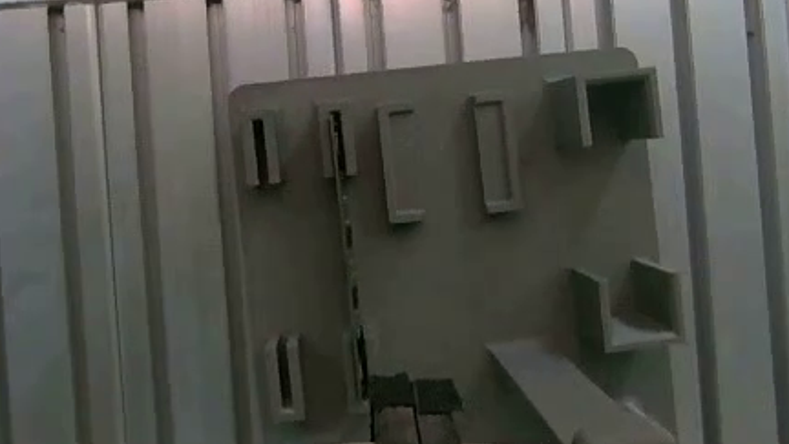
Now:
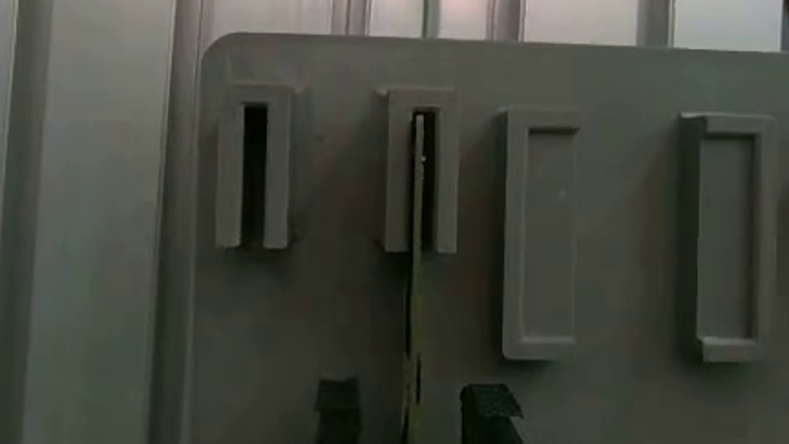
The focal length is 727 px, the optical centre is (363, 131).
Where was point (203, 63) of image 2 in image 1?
[228, 102]
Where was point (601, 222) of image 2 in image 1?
[433, 153]
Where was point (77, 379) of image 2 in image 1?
[187, 265]
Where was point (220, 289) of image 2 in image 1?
[251, 210]
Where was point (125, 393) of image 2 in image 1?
[211, 270]
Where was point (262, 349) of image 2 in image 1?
[275, 237]
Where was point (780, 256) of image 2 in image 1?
[527, 158]
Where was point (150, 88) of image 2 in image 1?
[203, 117]
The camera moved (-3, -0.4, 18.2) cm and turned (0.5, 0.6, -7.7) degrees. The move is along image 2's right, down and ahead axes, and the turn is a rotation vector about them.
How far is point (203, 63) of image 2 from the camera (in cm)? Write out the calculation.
Same point in image 1: (228, 102)
Lens distortion: small
With the camera's turn undone = (228, 102) rotated by (-0.5, -0.6, 7.7) degrees = (225, 90)
Parallax in y = 90 - 63 = 27 px
Pixels from centre = 90 - 131 = -41 px
Depth = (focal length · move down - pixels from centre · move ahead) / parallax = (727 · (-0.4) - (-41) · 18.2) / 27 = (-290.8 - (-746.2)) / 27 = 455.4 / 27 = 16.9 cm
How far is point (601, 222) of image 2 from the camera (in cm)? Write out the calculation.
Same point in image 1: (433, 153)
Lens distortion: small
With the camera's turn undone = (433, 153) rotated by (-0.5, -0.6, 7.7) degrees = (421, 168)
Parallax in x = 421 - 601 = -180 px
Pixels from centre = 421 - 363 = 58 px
Depth = (focal length · move right - pixels from centre · move ahead) / parallax = (727 · (-3) - 58 · 18.2) / (-180) = (-2181 - 1055.6) / (-180) = -3236.6 / (-180) = 18.0 cm
